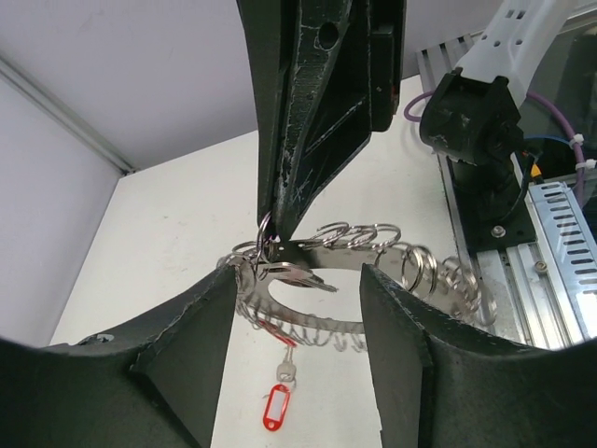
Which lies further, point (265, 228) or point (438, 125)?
point (438, 125)

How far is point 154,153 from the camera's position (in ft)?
2.88

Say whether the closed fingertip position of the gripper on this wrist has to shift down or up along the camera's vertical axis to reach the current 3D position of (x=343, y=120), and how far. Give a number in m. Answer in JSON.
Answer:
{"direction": "up", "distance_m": 0.067}

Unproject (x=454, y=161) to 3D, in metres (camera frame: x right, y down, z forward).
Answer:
(0.167, -0.070, 0.390)

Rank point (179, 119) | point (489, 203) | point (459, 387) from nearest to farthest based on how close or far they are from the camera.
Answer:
point (459, 387) < point (489, 203) < point (179, 119)

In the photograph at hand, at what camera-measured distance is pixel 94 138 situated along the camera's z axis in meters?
0.83

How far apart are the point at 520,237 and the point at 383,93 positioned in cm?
30.4

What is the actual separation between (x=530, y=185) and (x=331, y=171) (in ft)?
1.22

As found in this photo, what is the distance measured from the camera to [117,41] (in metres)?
0.65

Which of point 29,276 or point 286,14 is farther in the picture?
point 29,276

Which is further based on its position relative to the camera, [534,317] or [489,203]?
[489,203]

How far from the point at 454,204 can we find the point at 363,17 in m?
0.35

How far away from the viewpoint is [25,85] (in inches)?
28.46

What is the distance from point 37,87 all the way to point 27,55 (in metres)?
0.07

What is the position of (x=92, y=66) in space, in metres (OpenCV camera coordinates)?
(-0.397, -0.310, 0.696)

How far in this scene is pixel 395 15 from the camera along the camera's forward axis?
0.16 metres

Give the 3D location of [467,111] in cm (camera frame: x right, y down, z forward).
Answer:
(15.8, -10.9, 34.1)

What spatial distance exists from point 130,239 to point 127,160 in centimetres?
28.4

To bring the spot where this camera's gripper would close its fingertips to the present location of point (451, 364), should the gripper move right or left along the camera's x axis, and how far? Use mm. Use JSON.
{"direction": "right", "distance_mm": 24}

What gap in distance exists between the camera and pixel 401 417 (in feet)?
0.27

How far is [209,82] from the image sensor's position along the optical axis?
2.327 ft

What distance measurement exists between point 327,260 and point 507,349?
105mm

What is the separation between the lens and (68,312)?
676 mm

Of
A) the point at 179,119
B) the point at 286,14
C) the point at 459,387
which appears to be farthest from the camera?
the point at 179,119

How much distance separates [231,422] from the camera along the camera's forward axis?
16.86 inches

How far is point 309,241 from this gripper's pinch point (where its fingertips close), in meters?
0.02

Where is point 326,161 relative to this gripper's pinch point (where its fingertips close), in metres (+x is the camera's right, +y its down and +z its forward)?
(0.013, -0.050, 0.031)
